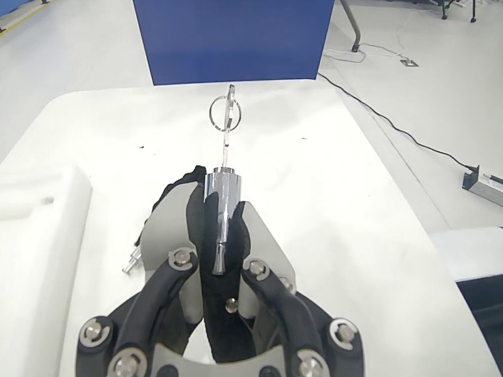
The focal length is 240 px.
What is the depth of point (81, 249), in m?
0.275
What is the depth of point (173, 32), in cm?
48.8
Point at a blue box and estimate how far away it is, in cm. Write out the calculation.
Pixel: (236, 8)
Opposite edges: (136, 12), (332, 4)
Span in pixels = sqrt((332 - 136)^2 + (12 - 4)^2) = 196 px
Actual span: about 39.2 cm
Distance from the camera = focal length * actual span / span in pixels = 240 * 39.2 / 196 = 48.0 cm
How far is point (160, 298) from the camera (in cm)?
7.9
